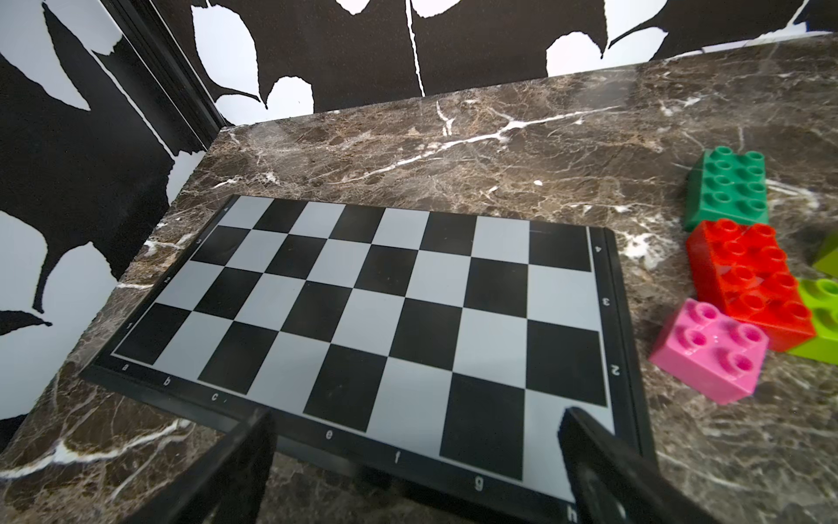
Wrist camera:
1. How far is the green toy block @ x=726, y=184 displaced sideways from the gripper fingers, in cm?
Right 20.3 centimetres
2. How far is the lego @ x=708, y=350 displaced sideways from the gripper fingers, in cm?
Right 13.6 centimetres
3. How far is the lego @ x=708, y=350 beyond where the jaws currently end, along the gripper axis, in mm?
39 millimetres
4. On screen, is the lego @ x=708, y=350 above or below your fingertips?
Above
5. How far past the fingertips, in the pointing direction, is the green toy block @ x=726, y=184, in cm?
12.5 centimetres
